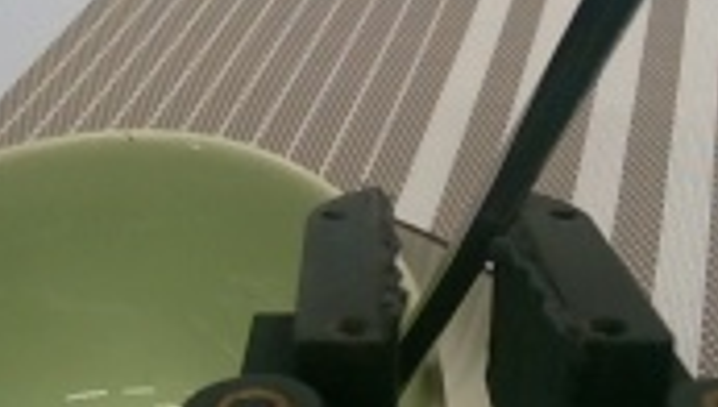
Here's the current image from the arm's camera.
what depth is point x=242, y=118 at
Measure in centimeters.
Roughly 28.1 centimeters.
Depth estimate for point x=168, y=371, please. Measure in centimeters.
Depth: 17.5 centimeters.
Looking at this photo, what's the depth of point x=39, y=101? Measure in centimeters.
Point x=39, y=101 sits about 30.7 centimeters away.
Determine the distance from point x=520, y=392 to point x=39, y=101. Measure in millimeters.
My estimate is 256 millimeters.
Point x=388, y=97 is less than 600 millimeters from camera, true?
Yes.
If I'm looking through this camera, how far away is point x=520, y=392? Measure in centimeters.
It's 8.9 centimeters away.
